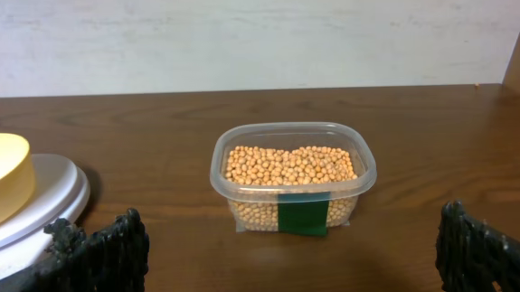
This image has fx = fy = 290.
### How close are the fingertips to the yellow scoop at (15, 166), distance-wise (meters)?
0.288 m

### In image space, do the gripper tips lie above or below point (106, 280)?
above

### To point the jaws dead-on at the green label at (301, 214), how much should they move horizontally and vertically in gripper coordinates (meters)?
right 0.014 m; down 0.111 m

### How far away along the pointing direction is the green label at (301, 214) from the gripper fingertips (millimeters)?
148 mm

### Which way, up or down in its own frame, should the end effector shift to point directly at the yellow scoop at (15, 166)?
down

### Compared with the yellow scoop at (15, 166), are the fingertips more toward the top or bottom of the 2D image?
bottom

